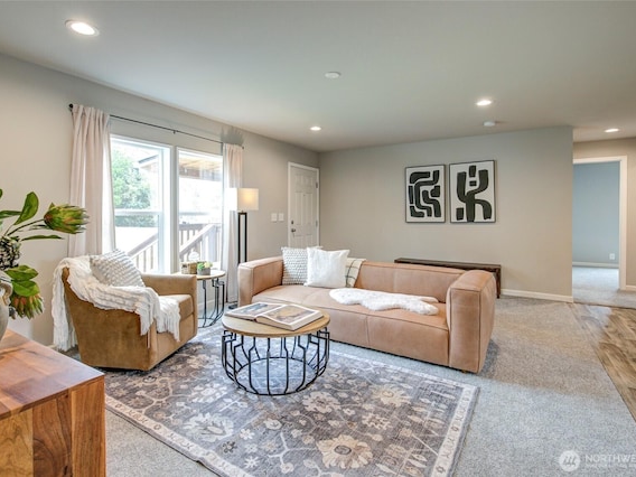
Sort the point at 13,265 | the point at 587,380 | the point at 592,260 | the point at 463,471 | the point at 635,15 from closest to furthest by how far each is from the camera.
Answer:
the point at 13,265 → the point at 463,471 → the point at 635,15 → the point at 587,380 → the point at 592,260

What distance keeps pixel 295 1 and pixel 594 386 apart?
3118 millimetres

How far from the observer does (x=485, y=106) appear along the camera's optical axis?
3968 mm

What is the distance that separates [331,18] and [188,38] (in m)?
0.98

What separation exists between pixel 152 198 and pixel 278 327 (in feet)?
8.04

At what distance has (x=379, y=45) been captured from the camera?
2.50 m

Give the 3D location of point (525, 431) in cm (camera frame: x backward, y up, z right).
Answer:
(-197, -105, 112)

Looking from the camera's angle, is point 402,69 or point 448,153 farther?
point 448,153

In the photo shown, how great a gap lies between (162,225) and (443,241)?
4121 mm

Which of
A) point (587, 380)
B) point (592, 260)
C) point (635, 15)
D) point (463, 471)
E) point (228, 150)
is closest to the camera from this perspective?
point (463, 471)

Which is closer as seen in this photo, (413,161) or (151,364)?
(151,364)

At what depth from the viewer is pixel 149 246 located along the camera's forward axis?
383 cm

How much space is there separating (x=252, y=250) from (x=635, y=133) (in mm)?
5841

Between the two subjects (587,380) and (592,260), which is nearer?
(587,380)

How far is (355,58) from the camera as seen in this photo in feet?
8.88

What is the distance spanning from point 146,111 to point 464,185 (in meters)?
4.43

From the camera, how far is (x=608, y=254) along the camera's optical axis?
785cm

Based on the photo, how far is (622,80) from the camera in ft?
10.6

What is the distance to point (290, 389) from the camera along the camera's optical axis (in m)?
2.36

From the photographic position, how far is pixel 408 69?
294 cm

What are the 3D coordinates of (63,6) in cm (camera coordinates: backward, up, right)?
(-197, 133, -146)

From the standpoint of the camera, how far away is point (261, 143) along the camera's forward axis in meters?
5.20

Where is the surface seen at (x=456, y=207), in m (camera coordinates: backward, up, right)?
(-5.55, 0.47, 2.11)
